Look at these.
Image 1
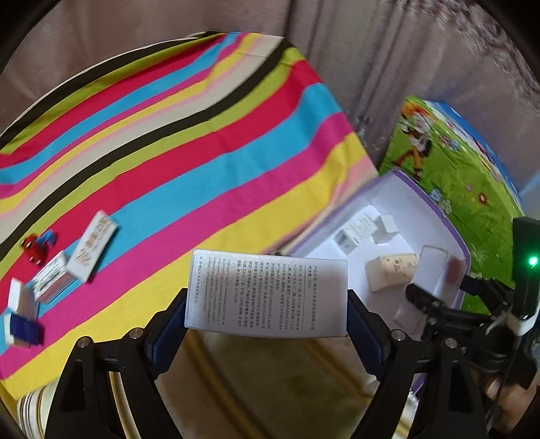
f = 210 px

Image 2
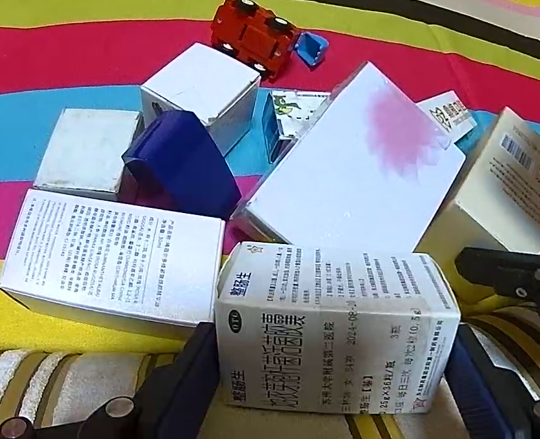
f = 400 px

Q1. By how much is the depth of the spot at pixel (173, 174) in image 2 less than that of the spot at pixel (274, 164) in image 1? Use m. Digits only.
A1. 0.130

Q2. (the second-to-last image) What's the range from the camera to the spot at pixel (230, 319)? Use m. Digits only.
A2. 0.088

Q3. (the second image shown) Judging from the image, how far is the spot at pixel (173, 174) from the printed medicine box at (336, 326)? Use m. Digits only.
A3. 0.083

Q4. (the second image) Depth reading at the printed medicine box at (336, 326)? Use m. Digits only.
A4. 0.098

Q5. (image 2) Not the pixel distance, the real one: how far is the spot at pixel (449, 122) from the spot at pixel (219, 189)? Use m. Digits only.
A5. 0.134

